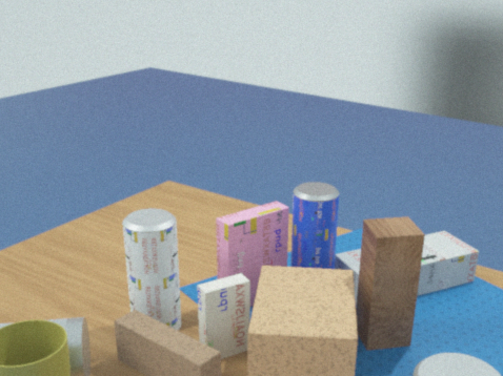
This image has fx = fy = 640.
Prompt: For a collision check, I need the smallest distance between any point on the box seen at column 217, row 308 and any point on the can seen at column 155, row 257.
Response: Approx. 4.6 centimeters

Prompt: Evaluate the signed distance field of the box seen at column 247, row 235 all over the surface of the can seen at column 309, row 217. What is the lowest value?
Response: Approx. 0.6 centimeters

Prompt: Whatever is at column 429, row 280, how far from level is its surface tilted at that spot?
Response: Approx. 90 deg

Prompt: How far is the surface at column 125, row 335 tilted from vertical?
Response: Approx. 0 deg

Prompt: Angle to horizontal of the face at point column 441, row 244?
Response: Approx. 0 deg

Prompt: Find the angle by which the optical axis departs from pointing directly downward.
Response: Approx. 69 deg

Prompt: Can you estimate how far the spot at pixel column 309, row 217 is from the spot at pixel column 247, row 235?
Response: Approx. 7.3 centimeters

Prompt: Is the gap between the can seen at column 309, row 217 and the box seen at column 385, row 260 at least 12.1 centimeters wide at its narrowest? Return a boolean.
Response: False

